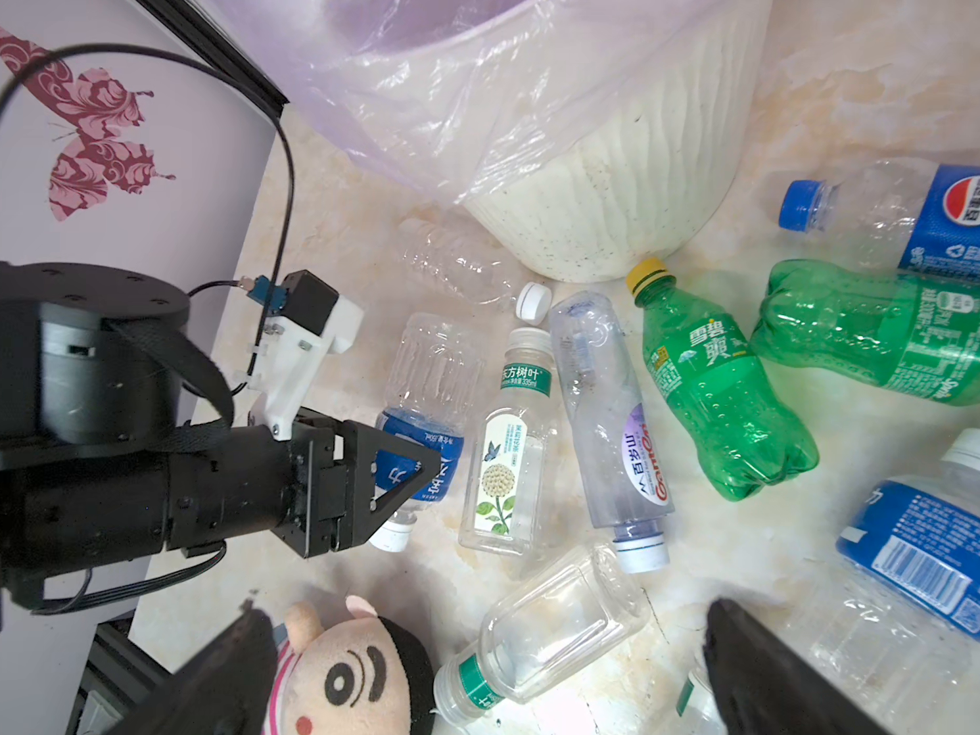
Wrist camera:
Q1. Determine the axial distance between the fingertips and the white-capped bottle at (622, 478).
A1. Close to 16.4 centimeters.

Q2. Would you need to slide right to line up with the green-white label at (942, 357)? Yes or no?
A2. Yes

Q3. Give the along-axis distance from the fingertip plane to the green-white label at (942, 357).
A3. 14.2 centimeters or so.

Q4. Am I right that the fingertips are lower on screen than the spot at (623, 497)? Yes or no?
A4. Yes.

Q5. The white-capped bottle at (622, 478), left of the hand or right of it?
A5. Pretty sure it's right.

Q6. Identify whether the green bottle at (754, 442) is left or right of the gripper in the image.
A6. Confirmed: right.

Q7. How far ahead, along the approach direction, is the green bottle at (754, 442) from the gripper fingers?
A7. About 14.7 centimeters, forward only.

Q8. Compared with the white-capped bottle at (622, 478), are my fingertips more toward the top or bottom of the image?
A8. The fingertips are closer to the bottom edge than the white-capped bottle at (622, 478).

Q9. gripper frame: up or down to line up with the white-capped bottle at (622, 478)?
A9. The gripper should go down.

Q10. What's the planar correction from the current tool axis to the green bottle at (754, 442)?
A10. Move the gripper 15.5 centimeters to the right and 5.8 centimeters down.

